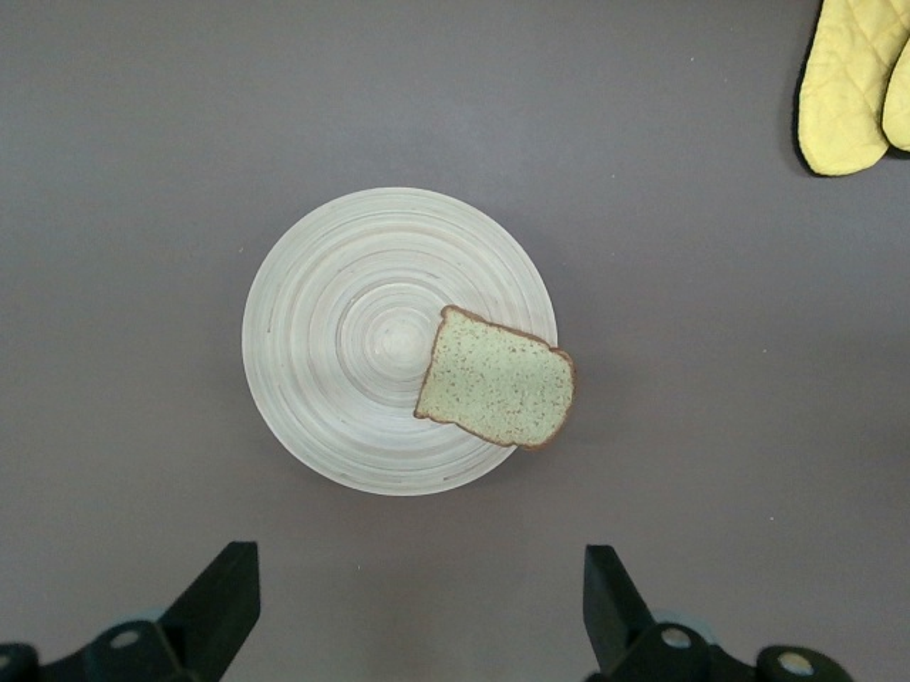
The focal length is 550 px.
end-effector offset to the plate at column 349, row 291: 98 millimetres to the left, 83 millimetres up, 384 millimetres forward.
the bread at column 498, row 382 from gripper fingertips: 363 millimetres.
